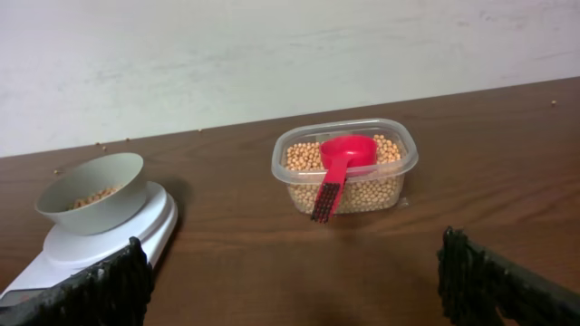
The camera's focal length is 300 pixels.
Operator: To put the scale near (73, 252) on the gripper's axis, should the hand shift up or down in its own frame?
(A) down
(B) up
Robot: A
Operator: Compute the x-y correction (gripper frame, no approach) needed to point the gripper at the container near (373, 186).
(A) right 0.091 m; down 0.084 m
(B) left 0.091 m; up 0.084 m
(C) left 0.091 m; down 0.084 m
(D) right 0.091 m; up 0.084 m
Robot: A
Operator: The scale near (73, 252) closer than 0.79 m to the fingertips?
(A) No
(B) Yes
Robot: B
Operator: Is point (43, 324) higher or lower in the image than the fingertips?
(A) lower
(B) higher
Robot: A
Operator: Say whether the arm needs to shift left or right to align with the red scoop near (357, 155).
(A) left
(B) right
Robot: B
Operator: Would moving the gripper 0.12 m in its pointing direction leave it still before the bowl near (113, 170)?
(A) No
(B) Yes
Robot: B
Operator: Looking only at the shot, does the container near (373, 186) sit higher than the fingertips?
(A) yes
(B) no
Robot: A
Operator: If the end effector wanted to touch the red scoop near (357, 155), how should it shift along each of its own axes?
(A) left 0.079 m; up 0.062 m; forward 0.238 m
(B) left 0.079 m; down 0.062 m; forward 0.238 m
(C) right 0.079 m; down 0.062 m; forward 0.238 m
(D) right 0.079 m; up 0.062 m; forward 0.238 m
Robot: C
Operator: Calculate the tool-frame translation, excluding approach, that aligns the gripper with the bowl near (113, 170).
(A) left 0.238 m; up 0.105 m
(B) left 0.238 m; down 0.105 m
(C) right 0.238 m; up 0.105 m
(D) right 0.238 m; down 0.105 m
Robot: B
